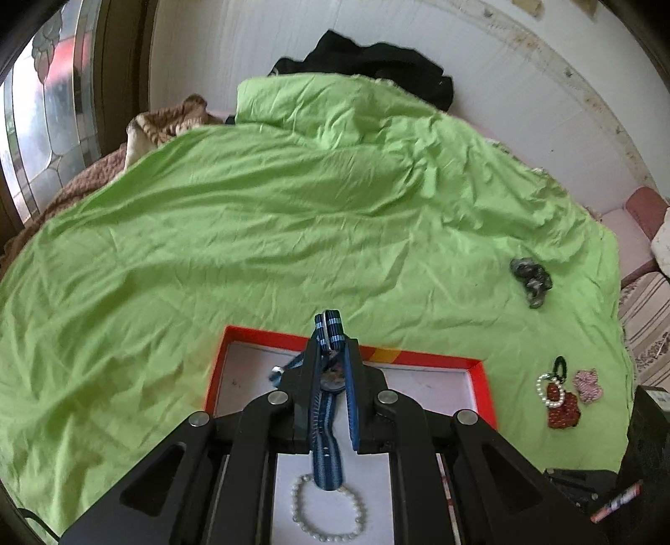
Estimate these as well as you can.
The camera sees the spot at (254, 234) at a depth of 0.29 m.
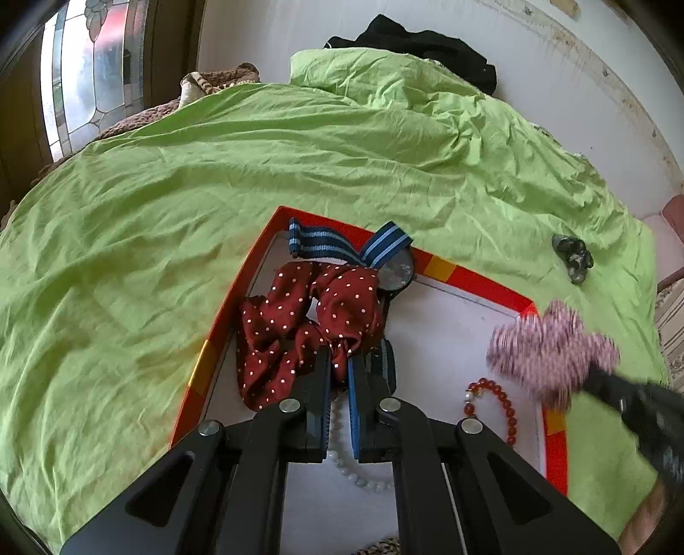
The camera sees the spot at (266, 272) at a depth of 0.17 m.
